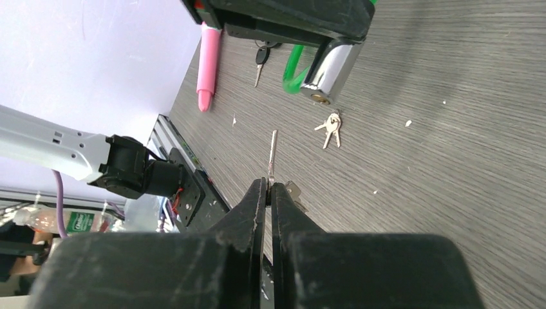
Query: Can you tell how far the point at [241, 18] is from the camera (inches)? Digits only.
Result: 6.2
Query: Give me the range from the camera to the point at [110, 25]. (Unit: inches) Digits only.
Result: 24.7
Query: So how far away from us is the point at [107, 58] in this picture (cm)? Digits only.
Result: 65.2
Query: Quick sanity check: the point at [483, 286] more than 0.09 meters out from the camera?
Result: yes
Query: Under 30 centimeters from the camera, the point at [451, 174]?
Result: yes
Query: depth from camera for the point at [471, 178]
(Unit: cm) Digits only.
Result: 18.3
